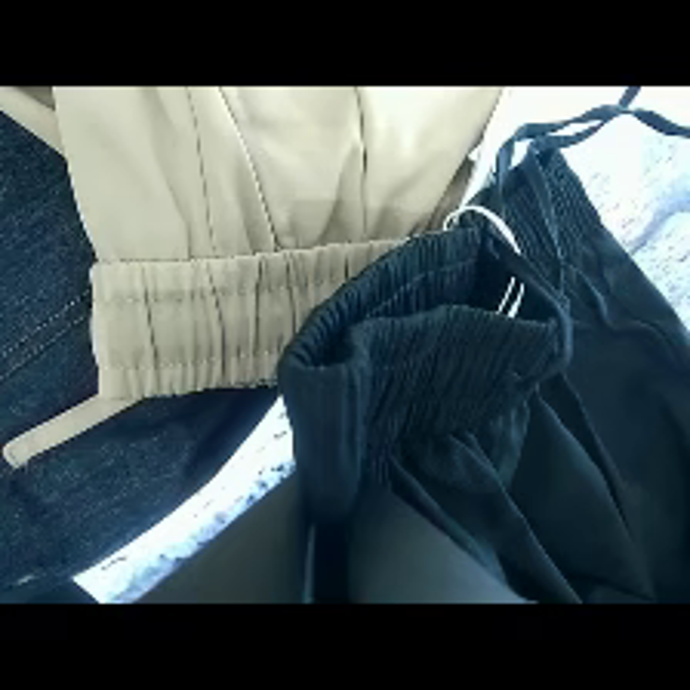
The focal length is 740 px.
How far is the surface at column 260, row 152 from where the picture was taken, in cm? approximately 28.3 cm
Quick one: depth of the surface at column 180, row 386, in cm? approximately 29.3 cm
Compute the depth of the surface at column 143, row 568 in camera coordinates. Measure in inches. approximately 12.5 in
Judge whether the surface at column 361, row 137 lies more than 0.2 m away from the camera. yes
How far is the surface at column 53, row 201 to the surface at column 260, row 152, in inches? approximately 3.3 in
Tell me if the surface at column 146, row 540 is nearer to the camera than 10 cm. no
